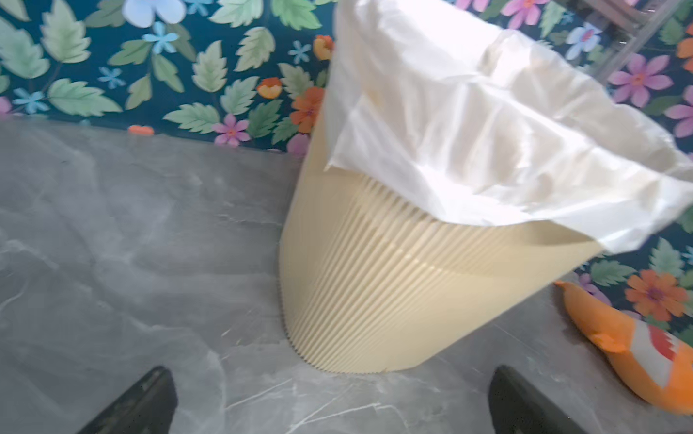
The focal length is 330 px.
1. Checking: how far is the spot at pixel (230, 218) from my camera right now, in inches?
Around 16.9 in
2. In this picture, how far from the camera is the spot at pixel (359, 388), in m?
Around 0.356 m
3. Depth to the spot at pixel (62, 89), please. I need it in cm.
Around 40.6 cm
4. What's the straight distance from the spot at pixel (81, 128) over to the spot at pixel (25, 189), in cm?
Around 11.7 cm
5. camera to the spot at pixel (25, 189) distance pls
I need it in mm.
Around 339 mm
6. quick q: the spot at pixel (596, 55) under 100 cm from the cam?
Yes
